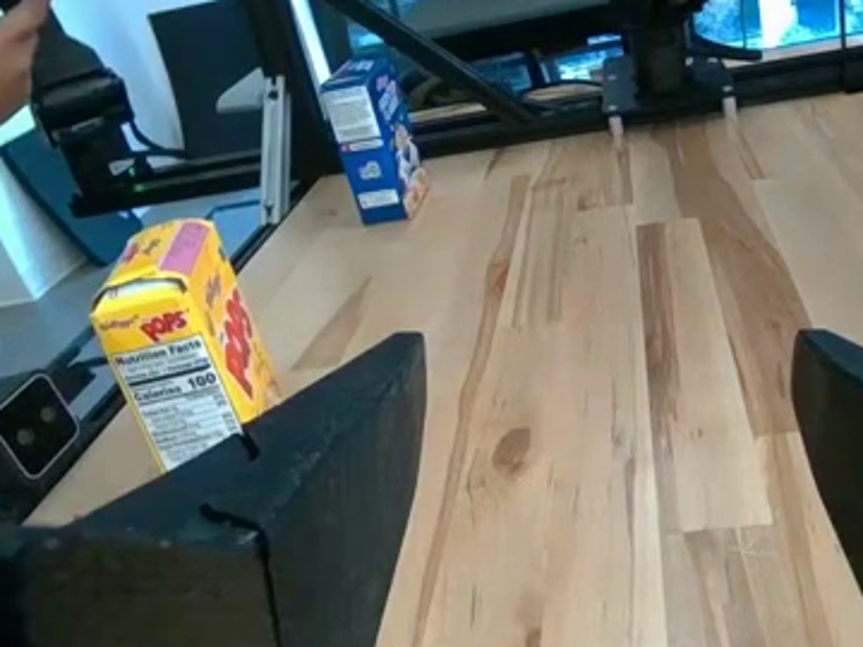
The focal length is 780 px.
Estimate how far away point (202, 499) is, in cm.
6.2
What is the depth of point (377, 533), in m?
0.085
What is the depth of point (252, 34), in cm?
74.0
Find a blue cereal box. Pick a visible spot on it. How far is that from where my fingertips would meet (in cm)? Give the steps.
Where the fingertips would meet: at (622, 361), depth ≈ 10.9 cm
Blue cereal box: at (363, 94), depth ≈ 59.8 cm
Ahead = object depth - fingertip depth = 59.8 - 10.9 = 48.9 cm
Right of the fingertips ≈ -15.2 cm
Down from the fingertips ≈ -12.2 cm
Total distance = sqrt(ahead^2 + right^2 + down^2) = sqrt(48.9^2 + (-15.2)^2 + (-12.2)^2) = 52.6 cm
